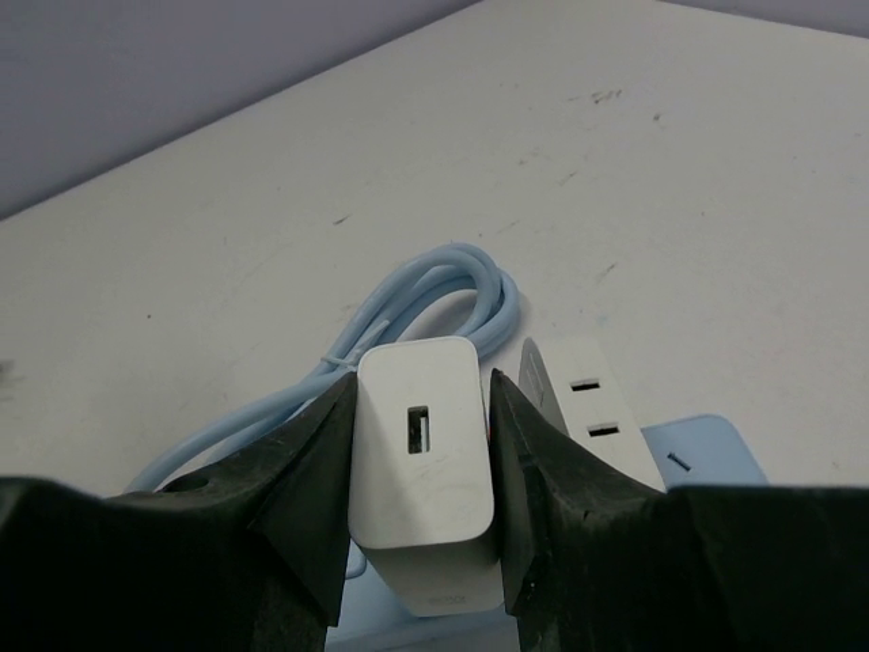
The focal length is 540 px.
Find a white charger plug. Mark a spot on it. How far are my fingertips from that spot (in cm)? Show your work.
Where the fingertips would meet: at (426, 389), depth: about 14.9 cm
White charger plug: at (421, 515), depth: about 11.3 cm
Forward = object depth - fingertip depth = 11.3 - 14.9 = -3.6 cm
Right of the fingertips: about 0.0 cm
Down from the fingertips: about 2.2 cm
Distance = sqrt(forward^2 + right^2 + down^2) = sqrt((-3.6)^2 + 0.0^2 + 2.2^2) = 4.2 cm
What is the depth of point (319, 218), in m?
0.397
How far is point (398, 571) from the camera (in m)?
0.121
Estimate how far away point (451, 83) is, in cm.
47.7
